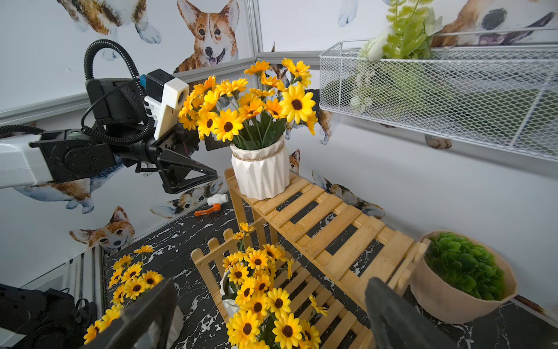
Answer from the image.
Would the gripper still be short of the beige succulent pot located at (x=452, y=306) after advancing 9.6 inches in the direction it points?
no
how much do i slide the jaws over and up or down so they're lined up on the beige succulent pot located at (x=452, y=306)
12.7 inches right, 10.3 inches down
How far to the side of the end effector does the white ribbed sunflower pot located at (x=260, y=166) lie?
0.7 inches left
In the approach direction, what's the distance between the fingertips and the white ribbed sunflower pot located at (x=260, y=166)?
7.6 inches
